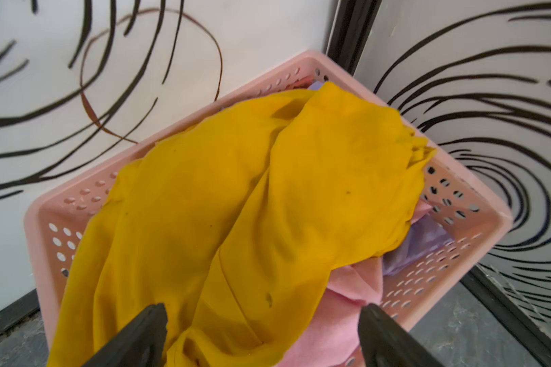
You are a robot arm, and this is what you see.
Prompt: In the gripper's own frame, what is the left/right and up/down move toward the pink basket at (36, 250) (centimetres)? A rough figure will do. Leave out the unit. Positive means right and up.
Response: -18, -4

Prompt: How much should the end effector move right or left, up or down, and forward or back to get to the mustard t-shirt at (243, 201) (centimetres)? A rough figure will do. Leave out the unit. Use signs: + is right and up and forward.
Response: -1, 1, 7

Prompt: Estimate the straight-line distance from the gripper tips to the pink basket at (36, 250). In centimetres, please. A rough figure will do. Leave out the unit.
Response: 20

